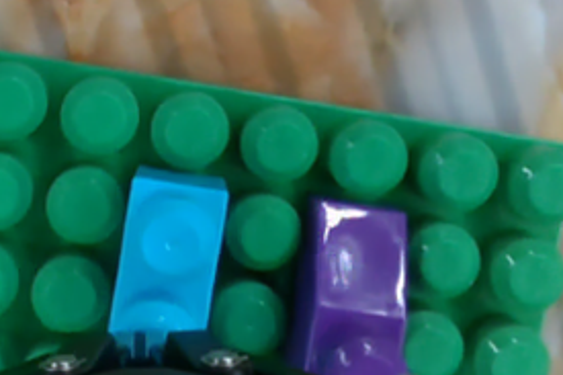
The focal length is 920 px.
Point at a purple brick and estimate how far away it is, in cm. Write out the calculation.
Pixel: (351, 302)
Opposite edges: (298, 287), (404, 299)
Size in the image = √((404 - 298)² + (299 - 287)²) = 107 px
Real size ≈ 3.5 cm
Distance = focal length × real size / size in the image = 920 × 3.5 / 107 = 30.1 cm
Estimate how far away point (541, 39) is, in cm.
36.4
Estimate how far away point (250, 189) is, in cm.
33.0
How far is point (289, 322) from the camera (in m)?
0.33
